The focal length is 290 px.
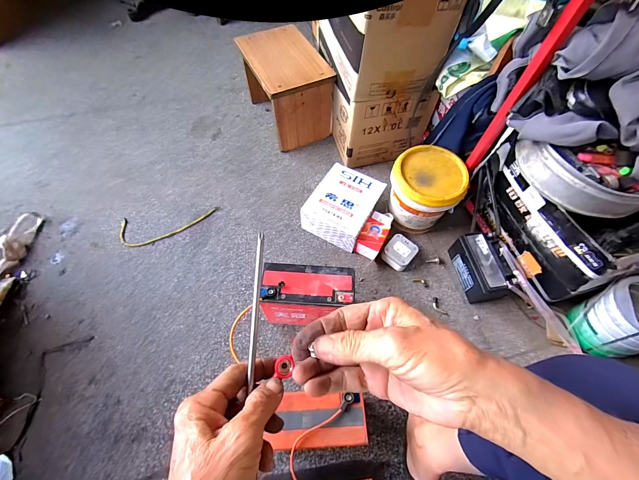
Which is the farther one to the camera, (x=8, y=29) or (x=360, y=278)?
(x=8, y=29)

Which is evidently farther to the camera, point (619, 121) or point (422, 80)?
point (422, 80)

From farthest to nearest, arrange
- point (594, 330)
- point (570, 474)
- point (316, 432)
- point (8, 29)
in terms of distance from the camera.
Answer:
1. point (8, 29)
2. point (594, 330)
3. point (316, 432)
4. point (570, 474)

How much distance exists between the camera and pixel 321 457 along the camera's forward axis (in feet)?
1.824

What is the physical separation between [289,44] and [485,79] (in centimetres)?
55.2

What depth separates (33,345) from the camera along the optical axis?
2.082 ft

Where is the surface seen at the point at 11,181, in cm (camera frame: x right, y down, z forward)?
(-92.0, -17.3, 86.2)

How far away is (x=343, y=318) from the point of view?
237 millimetres

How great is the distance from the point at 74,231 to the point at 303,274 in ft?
2.222

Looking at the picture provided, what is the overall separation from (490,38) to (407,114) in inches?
9.35

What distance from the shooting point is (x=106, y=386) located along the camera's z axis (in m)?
0.606

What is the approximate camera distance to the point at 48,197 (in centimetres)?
84.5

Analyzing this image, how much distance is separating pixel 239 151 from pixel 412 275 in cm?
64.9

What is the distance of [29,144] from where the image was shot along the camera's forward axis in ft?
3.036

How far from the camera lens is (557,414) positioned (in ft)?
0.573

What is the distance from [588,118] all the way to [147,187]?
3.371 ft

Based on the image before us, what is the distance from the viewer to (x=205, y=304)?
2.314 ft

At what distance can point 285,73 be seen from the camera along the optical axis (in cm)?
78.7

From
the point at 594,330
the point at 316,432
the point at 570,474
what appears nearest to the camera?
the point at 570,474

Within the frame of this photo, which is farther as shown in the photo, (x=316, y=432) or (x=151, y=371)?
(x=151, y=371)

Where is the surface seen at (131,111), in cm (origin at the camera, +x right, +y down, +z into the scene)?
(-66.1, -45.3, 101.5)

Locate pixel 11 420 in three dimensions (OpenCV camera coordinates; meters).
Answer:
(-0.601, 0.350, 0.563)

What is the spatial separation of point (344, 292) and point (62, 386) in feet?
2.025
